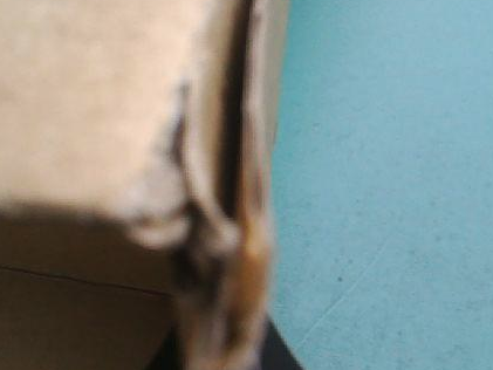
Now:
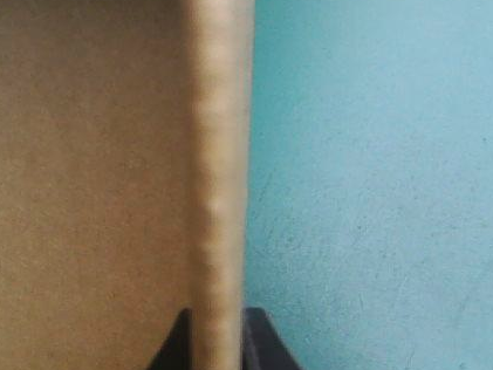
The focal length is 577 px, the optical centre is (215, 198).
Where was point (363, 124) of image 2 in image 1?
[358, 113]
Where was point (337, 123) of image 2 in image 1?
[316, 107]
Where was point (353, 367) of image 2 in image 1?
out of view
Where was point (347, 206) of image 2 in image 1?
[322, 240]
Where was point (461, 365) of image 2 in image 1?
out of view
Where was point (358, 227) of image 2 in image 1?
[340, 278]
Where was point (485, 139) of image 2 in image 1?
out of view
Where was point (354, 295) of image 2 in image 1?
out of view
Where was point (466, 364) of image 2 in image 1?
out of view
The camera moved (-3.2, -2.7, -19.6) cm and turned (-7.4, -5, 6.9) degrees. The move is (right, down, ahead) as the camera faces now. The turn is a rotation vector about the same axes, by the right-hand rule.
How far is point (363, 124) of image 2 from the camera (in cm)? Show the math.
In image 1: (358, 113)
Lens distortion: small
Without the rotation = (358, 113) rotated by (7.4, 5, -6.9) degrees = (401, 11)
Disparity in y = 11 - 124 = -113 px
Pixels from centre = 11 - 198 = -187 px
Depth = (focal length · move down - pixels from centre · move ahead) / disparity = (577 · (-2.7) - (-187) · (-19.6)) / (-113) = (-1557.9 - 3665.2) / (-113) = -5223.1 / (-113) = 46.2 cm
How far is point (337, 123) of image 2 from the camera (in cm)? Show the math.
In image 1: (316, 107)
Lens distortion: small
Without the rotation = (316, 107) rotated by (7.4, 5, -6.9) degrees = (356, 11)
Disparity in y = 11 - 123 = -112 px
Pixels from centre = 11 - 198 = -187 px
Depth = (focal length · move down - pixels from centre · move ahead) / disparity = (577 · (-2.7) - (-187) · (-19.6)) / (-112) = (-1557.9 - 3665.2) / (-112) = -5223.1 / (-112) = 46.6 cm
